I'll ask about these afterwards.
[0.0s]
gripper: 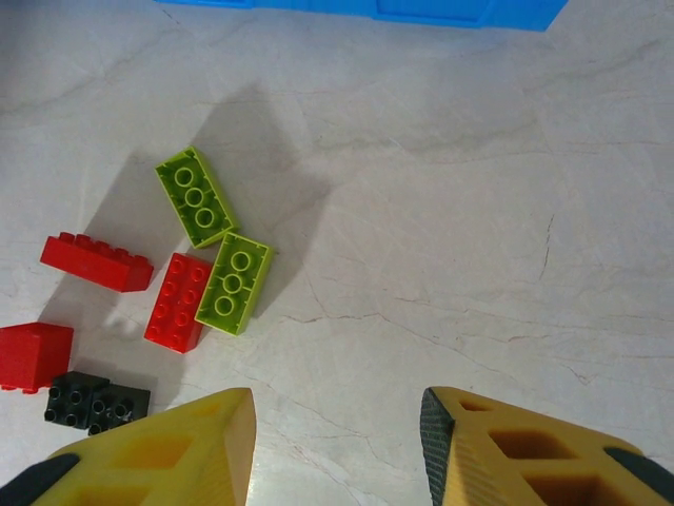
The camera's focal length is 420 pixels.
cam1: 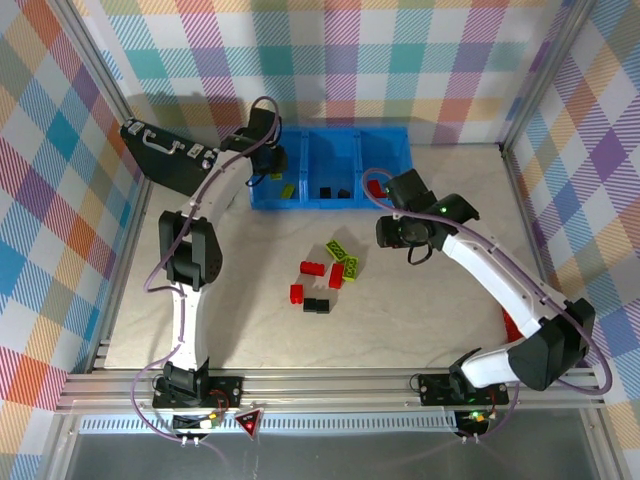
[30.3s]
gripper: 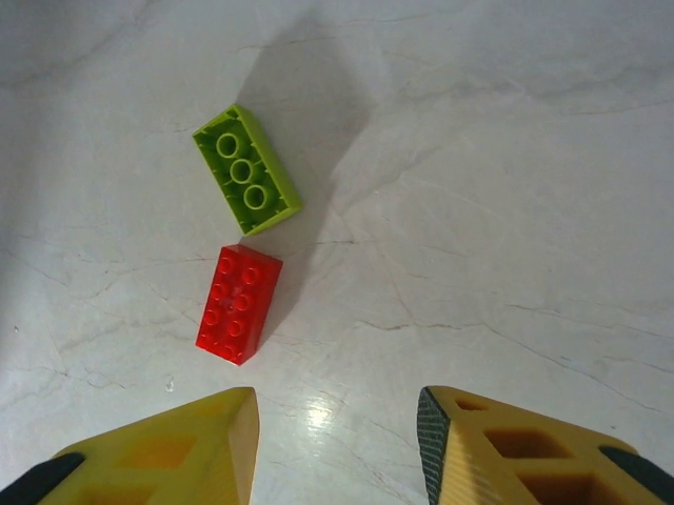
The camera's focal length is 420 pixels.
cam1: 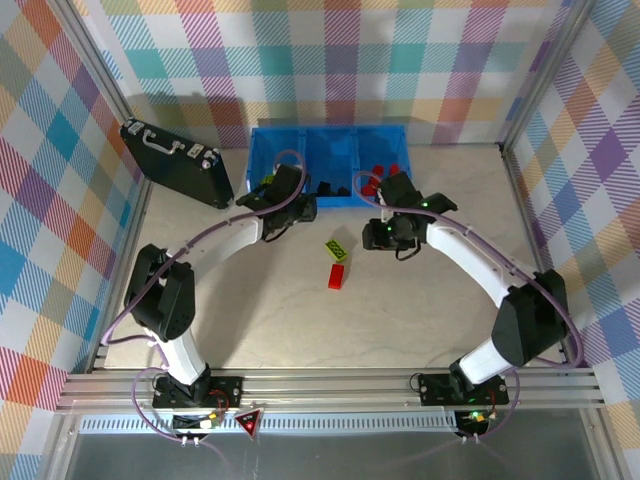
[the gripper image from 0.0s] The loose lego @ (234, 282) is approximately 1.4 inches in width.
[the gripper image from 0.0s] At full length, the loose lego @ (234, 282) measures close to 2.5 inches.
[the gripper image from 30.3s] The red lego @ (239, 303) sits 9.0 inches from the camera.
